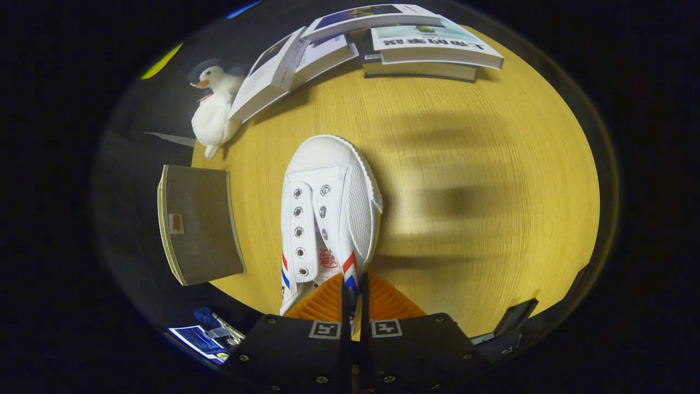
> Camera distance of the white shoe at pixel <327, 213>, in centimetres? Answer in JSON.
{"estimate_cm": 12.8}
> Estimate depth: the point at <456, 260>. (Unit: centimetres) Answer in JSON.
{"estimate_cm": 17.4}
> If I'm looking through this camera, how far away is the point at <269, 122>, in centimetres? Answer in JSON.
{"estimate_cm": 27.9}
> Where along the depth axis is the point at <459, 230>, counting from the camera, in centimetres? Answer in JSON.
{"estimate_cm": 17.4}
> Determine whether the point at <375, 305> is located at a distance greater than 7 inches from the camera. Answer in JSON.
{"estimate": false}
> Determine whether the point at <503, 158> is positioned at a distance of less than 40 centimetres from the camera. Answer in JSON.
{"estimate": true}
